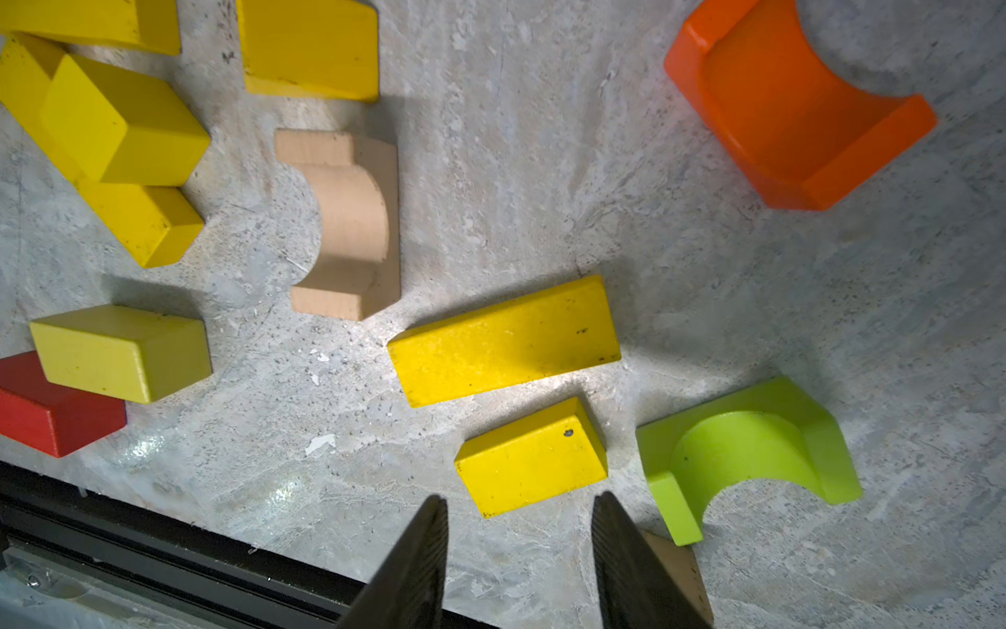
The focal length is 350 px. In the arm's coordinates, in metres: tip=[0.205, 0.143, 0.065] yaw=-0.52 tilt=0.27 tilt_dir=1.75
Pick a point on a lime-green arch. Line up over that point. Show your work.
Lime-green arch: at (746, 451)
Spot straight below the gripper: (536, 394)
Gap right in the image ≈ 0.082 m
Gap up in the image ≈ -0.010 m
Image right, in the arm's axes = (cos(yaw), sin(yaw)) = (cos(-0.52), sin(-0.52)) = (0.868, -0.497)
Image up, in the arm's axes = (-sin(yaw), cos(yaw)) = (0.497, 0.868)
Move = gap right × image right + gap up × image up = 0.082 × (0.868, -0.497) + (-0.010) × (0.497, 0.868) = (0.066, -0.049) m
Target = tip + move = (0.205, 0.143) + (0.066, -0.049) = (0.271, 0.094) m
Distance to move = √(0.066² + (-0.049)²) = 0.082 m
Lined up before moving (within 0.02 m)? 0.082 ≥ 0.02, so no
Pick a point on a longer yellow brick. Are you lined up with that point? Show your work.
Longer yellow brick: at (503, 340)
Spot straight below the gripper: (536, 394)
Gap right in the image ≈ -0.011 m
Gap up in the image ≈ 0.028 m
Image right, in the arm's axes = (cos(yaw), sin(yaw)) = (cos(-0.52), sin(-0.52)) = (0.868, -0.497)
Image up, in the arm's axes = (-sin(yaw), cos(yaw)) = (0.497, 0.868)
Move = gap right × image right + gap up × image up = -0.011 × (0.868, -0.497) + 0.028 × (0.497, 0.868) = (0.004, 0.030) m
Target = tip + move = (0.205, 0.143) + (0.004, 0.030) = (0.209, 0.173) m
Distance to move = √(0.004² + 0.030²) = 0.030 m
Lined up (within 0.02 m)? 0.030 ≥ 0.02, so no
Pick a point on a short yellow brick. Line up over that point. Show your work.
Short yellow brick: at (531, 457)
Spot straight below the gripper: (536, 394)
Gap right in the image ≈ -0.001 m
Gap up in the image ≈ -0.021 m
Image right, in the arm's axes = (cos(yaw), sin(yaw)) = (cos(-0.52), sin(-0.52)) = (0.868, -0.497)
Image up, in the arm's axes = (-sin(yaw), cos(yaw)) = (0.497, 0.868)
Move = gap right × image right + gap up × image up = -0.001 × (0.868, -0.497) + (-0.021) × (0.497, 0.868) = (-0.011, -0.018) m
Target = tip + move = (0.205, 0.143) + (-0.011, -0.018) = (0.194, 0.125) m
Distance to move = √((-0.011)² + (-0.018)²) = 0.021 m
Lined up before moving (within 0.02 m)? 0.021 ≥ 0.02, so no
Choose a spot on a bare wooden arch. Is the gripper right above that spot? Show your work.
Bare wooden arch: at (348, 224)
Spot straight below the gripper: (536, 394)
Gap right in the image ≈ -0.073 m
Gap up in the image ≈ 0.069 m
Image right, in the arm's axes = (cos(yaw), sin(yaw)) = (cos(-0.52), sin(-0.52)) = (0.868, -0.497)
Image up, in the arm's axes = (-sin(yaw), cos(yaw)) = (0.497, 0.868)
Move = gap right × image right + gap up × image up = -0.073 × (0.868, -0.497) + 0.069 × (0.497, 0.868) = (-0.029, 0.096) m
Target = tip + move = (0.205, 0.143) + (-0.029, 0.096) = (0.176, 0.239) m
Distance to move = √((-0.029)² + 0.096²) = 0.100 m
Lined up (within 0.02 m)? 0.100 ≥ 0.02, so no
